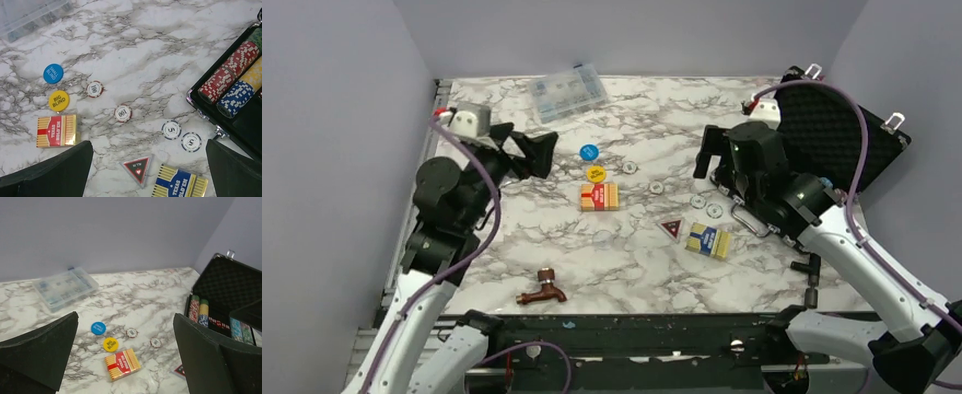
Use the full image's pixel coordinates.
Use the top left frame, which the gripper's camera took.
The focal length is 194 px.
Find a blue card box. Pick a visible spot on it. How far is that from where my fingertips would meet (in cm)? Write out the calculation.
Where the fingertips would meet: pixel (149, 145), depth: about 14.9 cm
Blue card box: pixel (180, 188), depth: about 35.5 cm
Ahead = object depth - fingertip depth = 35.5 - 14.9 = 20.6 cm
Right of the fingertips: about 4.9 cm
Down from the fingertips: about 10.8 cm
Total distance = sqrt(ahead^2 + right^2 + down^2) = sqrt(20.6^2 + 4.9^2 + 10.8^2) = 23.8 cm
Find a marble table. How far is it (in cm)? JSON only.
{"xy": [145, 39], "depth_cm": 44.4}
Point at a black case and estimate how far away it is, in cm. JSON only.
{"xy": [256, 130], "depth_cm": 36.2}
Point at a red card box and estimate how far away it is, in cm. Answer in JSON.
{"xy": [57, 130], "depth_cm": 41.1}
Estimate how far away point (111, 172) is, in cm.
40.0
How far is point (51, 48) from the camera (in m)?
0.48
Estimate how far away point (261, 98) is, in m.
0.36
